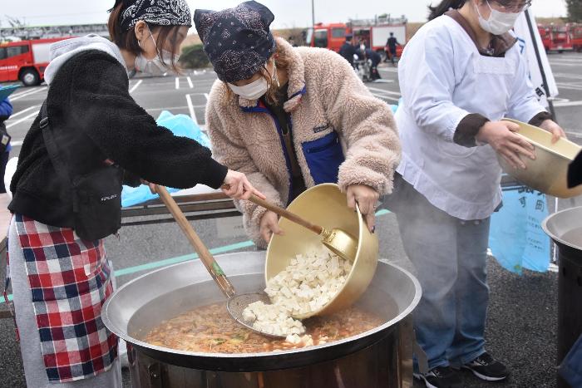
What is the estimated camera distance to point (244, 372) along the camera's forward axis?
5.03 ft

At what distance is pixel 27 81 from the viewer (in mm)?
28641

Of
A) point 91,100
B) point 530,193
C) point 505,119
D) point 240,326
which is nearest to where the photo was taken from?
point 91,100

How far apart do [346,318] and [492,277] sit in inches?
105

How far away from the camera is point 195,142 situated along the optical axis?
1.71 meters

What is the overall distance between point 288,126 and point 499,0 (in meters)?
1.01

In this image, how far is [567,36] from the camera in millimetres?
29828

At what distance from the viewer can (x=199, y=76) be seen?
30.3 meters

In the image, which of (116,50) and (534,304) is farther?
(534,304)

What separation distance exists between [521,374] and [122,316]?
2262 mm

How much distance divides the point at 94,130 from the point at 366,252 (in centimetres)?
90

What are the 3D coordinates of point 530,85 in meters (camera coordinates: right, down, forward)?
(1.13, -0.51, 2.67)

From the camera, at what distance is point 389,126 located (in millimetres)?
2193

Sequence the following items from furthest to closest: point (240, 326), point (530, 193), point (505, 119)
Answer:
point (530, 193), point (505, 119), point (240, 326)

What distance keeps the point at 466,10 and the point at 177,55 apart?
1335mm

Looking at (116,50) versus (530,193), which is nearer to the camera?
(116,50)

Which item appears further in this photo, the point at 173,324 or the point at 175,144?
the point at 173,324

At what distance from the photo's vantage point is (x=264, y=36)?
78.4 inches

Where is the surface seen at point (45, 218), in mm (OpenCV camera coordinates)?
(-812, 80, 1875)

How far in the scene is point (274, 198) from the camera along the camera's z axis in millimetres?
2270

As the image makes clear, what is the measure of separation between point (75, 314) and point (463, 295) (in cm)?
188

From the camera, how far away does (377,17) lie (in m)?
36.3

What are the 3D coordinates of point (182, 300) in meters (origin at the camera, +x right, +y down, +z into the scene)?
(-0.43, 0.42, 2.24)
